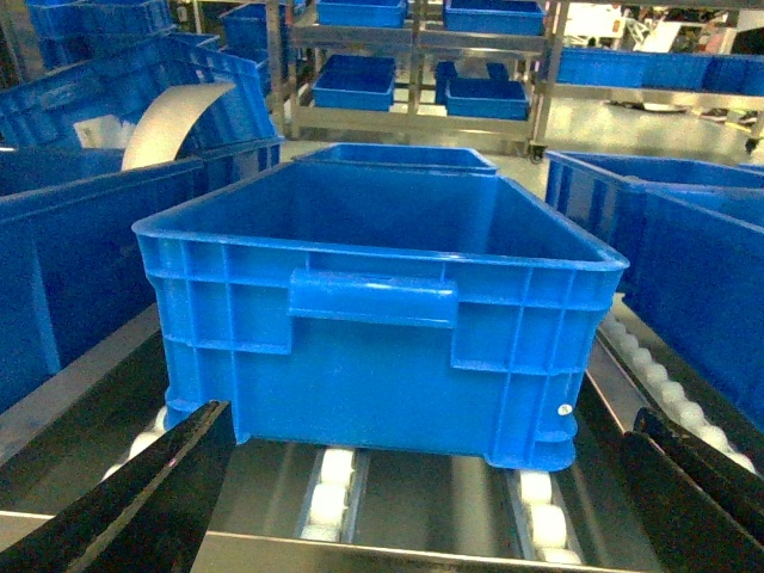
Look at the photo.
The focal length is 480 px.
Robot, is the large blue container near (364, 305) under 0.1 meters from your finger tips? nope
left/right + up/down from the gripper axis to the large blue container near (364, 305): left 0.023 meters and down 0.083 meters
